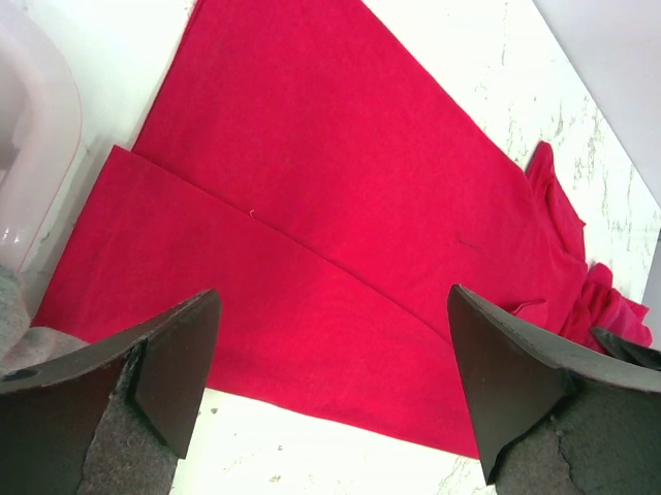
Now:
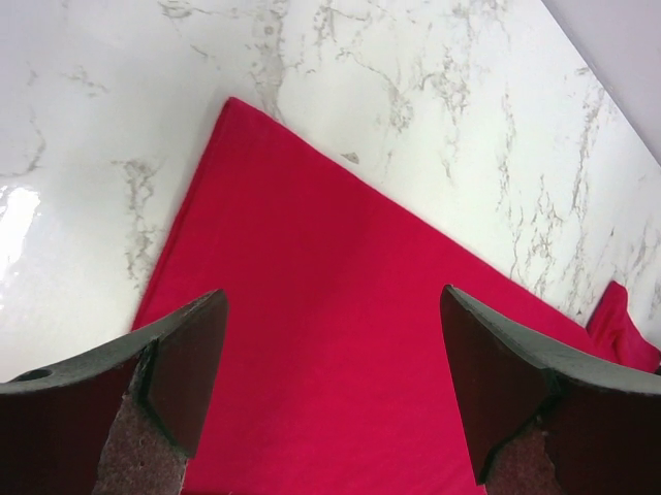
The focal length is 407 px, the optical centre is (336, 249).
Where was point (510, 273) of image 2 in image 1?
[459, 103]
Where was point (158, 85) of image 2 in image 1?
out of view
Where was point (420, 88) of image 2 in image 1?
out of view
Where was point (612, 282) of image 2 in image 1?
[540, 141]
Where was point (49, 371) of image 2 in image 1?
on the gripper
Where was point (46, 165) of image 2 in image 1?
out of view
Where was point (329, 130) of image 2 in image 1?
out of view
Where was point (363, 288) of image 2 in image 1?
[348, 70]
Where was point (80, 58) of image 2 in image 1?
out of view
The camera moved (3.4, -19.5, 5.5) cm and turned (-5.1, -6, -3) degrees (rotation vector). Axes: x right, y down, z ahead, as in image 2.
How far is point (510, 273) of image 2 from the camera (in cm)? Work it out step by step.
Match in image 1: (459, 103)
Lens distortion: small
Without the rotation = (459, 103) rotated by (5.1, 6, 3) degrees = (522, 62)
Shift in y = 62 - 273 = -211 px
Pixels from centre = 62 - 249 = -187 px
Depth = (focal length × move down - pixels from centre × move ahead) / shift = (407 × (-19.5) - (-187) × 5.5) / (-211) = (-7936.5 - (-1028.5)) / (-211) = -6908 / (-211) = 32.7 cm
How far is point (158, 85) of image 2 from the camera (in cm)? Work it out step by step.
Match in image 1: out of view, so can't triangulate
Depth ≈ 17.8 cm
